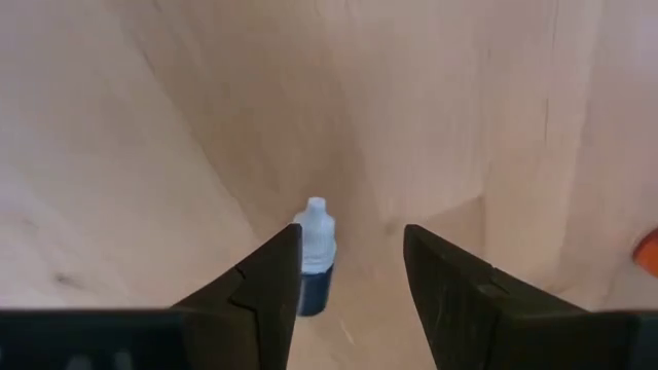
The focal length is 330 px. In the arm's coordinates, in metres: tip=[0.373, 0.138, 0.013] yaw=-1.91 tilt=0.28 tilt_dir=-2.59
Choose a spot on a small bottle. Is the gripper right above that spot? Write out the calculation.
Small bottle: at (316, 221)
Spot straight below the gripper: (345, 206)
Offset right in the image: about -0.013 m
Offset up in the image: about -0.002 m
Image right, in the arm's axes = (cos(yaw), sin(yaw)) = (cos(-1.91), sin(-1.91)) = (-0.333, -0.943)
Image up, in the arm's axes = (-sin(yaw), cos(yaw)) = (0.943, -0.333)
Move = offset right * image right + offset up * image up = -0.013 * (-0.333, -0.943) + (-0.002) * (0.943, -0.333) = (0.002, 0.013) m
Target = tip + move = (0.373, 0.138) + (0.002, 0.013) = (0.375, 0.151) m
Length of the move = sqrt(0.002^2 + 0.013^2) = 0.013 m
Lined up (within 0.02 m)? 0.013 < 0.02, so yes
